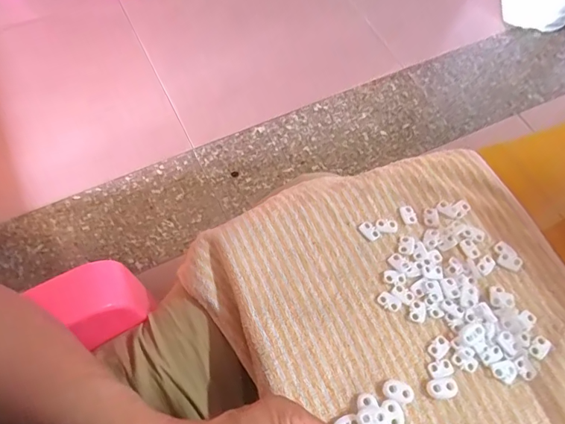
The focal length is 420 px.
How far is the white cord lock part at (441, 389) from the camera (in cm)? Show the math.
Opposite edges: (425, 388), (458, 388)
True size ≈ 2.5 cm
Size in the image = 458 − 425 = 33 px
Depth = focal length × true size / size in the image = 420 × 2.5 / 33 = 31.8 cm
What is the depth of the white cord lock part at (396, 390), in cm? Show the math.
Opposite edges: (382, 385), (413, 398)
True size ≈ 2.6 cm
Size in the image = √((413 − 382)² + (398 − 385)²) = 34 px
Depth = focal length × true size / size in the image = 420 × 2.6 / 34 = 32.1 cm
